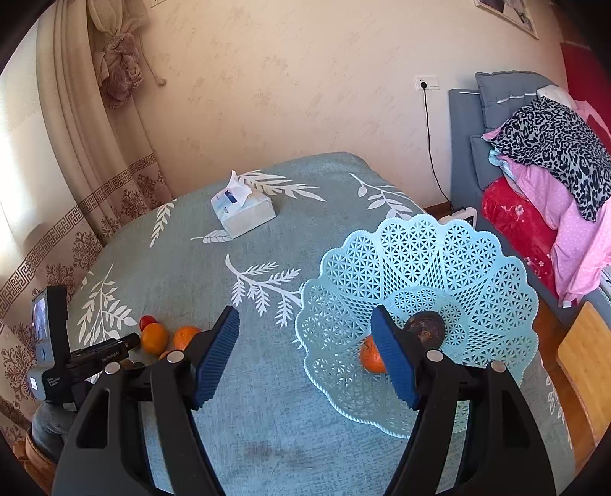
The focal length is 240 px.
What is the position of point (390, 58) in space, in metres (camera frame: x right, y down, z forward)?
(0.462, -1.010, 0.858)

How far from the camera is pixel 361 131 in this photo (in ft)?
3.593

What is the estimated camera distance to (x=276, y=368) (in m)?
0.209

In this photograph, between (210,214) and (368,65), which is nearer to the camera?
(210,214)

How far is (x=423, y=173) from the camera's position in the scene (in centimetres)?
128.3

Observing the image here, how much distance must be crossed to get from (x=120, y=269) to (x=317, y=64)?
1145mm

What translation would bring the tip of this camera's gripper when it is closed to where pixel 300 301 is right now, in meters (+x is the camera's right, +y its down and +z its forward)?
(-0.004, 0.023, 0.138)

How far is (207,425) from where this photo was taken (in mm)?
168

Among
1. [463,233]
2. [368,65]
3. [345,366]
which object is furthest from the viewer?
[368,65]

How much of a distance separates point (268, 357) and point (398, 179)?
1341 millimetres

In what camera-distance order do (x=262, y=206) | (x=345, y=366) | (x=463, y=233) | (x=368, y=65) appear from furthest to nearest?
(x=368, y=65), (x=262, y=206), (x=463, y=233), (x=345, y=366)

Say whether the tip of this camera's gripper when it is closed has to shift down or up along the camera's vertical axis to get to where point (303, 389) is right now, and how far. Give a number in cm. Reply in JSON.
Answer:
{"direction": "down", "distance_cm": 9.0}

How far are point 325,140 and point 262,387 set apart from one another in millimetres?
1148

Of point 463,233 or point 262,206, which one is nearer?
point 463,233

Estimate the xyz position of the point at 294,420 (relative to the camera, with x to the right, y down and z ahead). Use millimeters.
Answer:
(-7, 147, 165)

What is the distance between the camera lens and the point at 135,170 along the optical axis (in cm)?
90.5

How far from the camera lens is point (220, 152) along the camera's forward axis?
104.7cm

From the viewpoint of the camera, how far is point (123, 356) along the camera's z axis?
0.607 ft

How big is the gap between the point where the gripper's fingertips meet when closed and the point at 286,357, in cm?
11.3

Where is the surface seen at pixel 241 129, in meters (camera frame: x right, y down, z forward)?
(-0.297, -0.587, 1.002)

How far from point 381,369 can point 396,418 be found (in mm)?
46

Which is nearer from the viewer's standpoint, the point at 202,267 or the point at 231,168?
the point at 202,267

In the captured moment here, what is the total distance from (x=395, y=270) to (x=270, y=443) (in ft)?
0.705

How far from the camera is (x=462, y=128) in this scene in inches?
40.00

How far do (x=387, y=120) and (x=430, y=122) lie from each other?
0.993ft

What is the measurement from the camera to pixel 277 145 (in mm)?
1080

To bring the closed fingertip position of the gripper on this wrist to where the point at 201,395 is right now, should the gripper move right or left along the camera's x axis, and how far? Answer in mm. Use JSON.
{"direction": "left", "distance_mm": 36}
